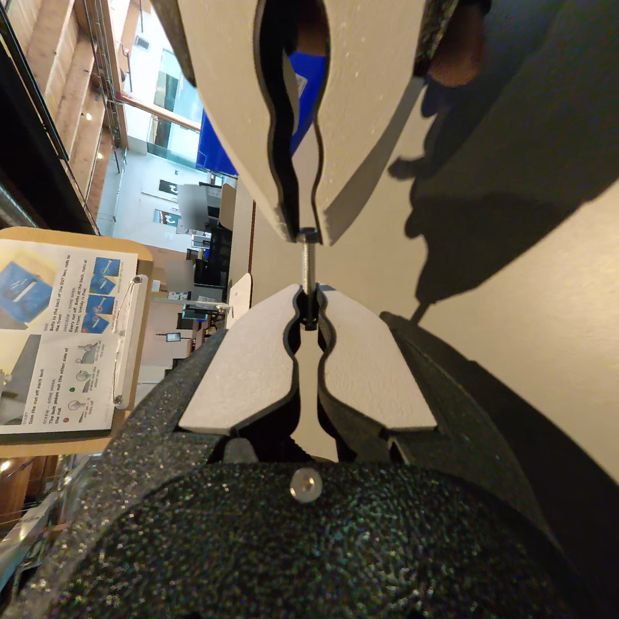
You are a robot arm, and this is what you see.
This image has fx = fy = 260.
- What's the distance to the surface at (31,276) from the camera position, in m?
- 0.399 m
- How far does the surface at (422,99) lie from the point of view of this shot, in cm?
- 15.1 cm
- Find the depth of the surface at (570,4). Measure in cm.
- 9.5 cm
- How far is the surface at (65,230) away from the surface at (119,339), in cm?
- 511.5 cm
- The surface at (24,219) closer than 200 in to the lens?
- yep
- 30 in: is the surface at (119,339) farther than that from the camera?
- nope
